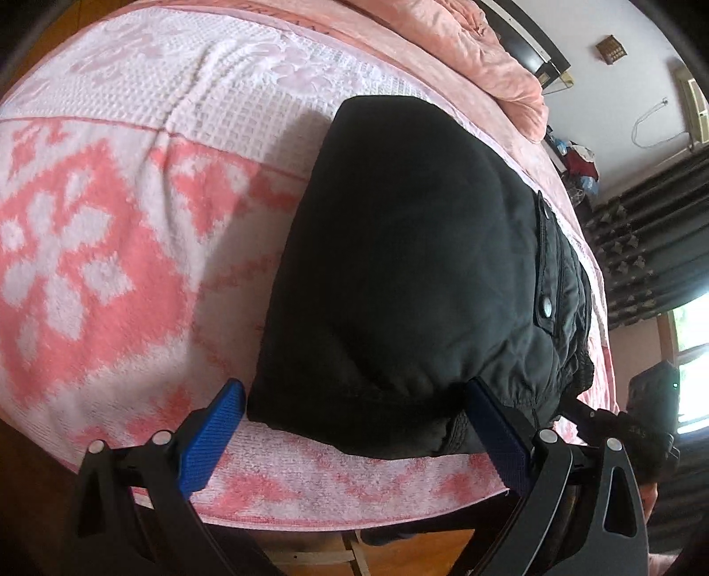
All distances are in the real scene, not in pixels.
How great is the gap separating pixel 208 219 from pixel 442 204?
13.1 cm

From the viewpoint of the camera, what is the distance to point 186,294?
0.412 feet

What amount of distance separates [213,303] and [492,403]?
14.0 cm

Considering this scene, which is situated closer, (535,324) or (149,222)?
(149,222)

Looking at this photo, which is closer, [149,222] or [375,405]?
[375,405]

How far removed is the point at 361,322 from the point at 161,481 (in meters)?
0.086

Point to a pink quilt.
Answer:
(492, 58)

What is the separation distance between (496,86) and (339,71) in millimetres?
712

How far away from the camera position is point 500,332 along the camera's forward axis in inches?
4.88

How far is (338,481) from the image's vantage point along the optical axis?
13.0 cm

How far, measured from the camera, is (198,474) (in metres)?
0.061

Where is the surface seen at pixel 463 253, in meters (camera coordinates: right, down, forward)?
(0.051, -0.021, 0.118)

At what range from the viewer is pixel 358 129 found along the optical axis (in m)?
0.137

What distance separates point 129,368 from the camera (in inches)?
3.90

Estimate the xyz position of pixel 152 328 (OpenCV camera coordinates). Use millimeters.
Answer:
(-104, 15, 112)

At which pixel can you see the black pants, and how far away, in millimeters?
(412, 266), 109 millimeters

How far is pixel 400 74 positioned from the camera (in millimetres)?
333

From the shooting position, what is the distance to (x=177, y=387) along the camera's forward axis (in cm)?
11.0

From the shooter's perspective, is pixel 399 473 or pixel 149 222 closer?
pixel 149 222
